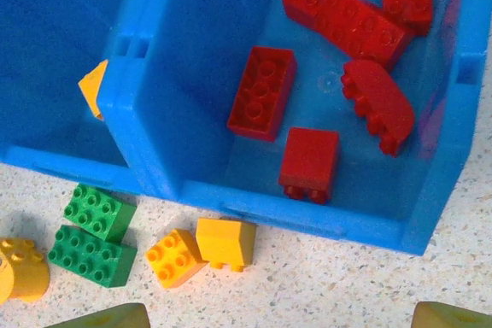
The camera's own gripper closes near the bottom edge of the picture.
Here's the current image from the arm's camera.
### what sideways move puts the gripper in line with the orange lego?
0.074 m to the left

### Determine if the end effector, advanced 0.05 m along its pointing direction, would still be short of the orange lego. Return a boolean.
true

